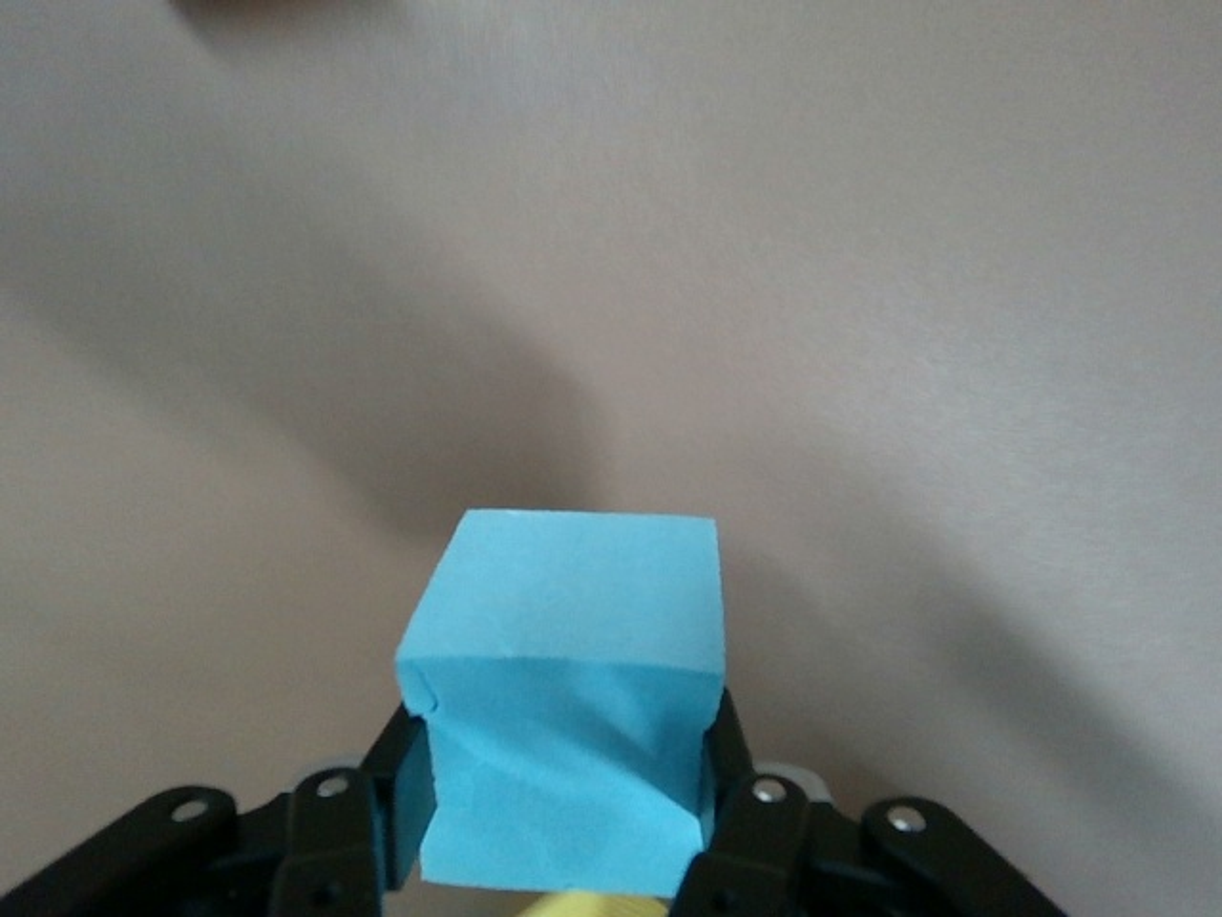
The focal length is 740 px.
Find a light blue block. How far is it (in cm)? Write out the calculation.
Location: (562, 658)
Opposite edges: (405, 695), (716, 707)
Apparent span = sqrt((716 - 405)**2 + (707 - 695)**2) = 311 px
True span ~ 5.5 cm
Depth = focal length * true span / apparent span = 740 * 5.5 / 311 = 13.1 cm
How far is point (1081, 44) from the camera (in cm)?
21.4
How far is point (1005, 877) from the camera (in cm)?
9.5
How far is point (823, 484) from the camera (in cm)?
25.5
